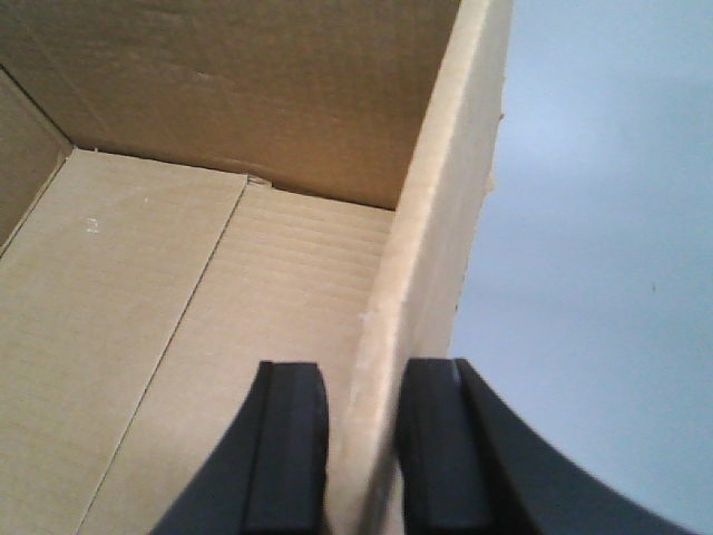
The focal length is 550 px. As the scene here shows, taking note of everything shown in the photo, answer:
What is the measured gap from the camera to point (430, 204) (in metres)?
0.11

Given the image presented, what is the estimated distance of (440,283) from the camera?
149 millimetres

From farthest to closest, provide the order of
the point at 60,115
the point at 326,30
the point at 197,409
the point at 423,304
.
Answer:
the point at 60,115, the point at 197,409, the point at 326,30, the point at 423,304

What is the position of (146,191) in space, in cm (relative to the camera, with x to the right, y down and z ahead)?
(-13.9, -3.9, 36.7)

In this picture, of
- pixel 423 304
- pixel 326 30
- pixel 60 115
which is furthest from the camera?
pixel 60 115

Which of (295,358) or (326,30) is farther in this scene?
(295,358)

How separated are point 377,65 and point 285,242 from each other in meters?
0.13

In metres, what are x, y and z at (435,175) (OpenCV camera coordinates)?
(0.016, -0.015, 0.113)

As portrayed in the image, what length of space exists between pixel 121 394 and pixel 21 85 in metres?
0.20

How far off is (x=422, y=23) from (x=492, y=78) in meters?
0.04

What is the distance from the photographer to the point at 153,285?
332 mm

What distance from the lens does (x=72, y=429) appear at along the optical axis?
29.6 centimetres

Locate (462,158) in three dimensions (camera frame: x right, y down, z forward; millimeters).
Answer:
(28, -24, 144)

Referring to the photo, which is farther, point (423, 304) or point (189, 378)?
point (189, 378)

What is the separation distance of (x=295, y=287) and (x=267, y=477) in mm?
244

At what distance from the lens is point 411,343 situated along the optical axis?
10.7 cm

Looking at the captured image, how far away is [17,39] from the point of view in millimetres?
303

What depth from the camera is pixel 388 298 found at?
0.321ft

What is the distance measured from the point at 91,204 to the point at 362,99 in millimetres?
214

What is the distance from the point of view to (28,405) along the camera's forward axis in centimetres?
30.6

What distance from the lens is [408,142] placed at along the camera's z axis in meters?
0.28

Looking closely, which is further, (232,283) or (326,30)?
(232,283)

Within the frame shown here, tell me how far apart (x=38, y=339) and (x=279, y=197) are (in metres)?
0.16
